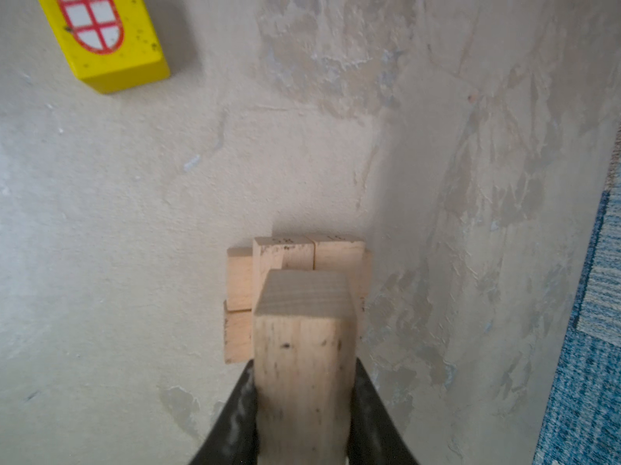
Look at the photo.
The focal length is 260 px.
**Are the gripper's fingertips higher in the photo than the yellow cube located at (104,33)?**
No.

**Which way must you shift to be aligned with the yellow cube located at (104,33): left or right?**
That's left.

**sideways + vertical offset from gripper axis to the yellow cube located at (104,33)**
It's 6.3 cm left and 10.3 cm up in the gripper's frame.

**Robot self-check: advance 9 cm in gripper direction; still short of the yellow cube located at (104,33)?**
no

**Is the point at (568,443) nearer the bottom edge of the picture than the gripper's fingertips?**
Yes.

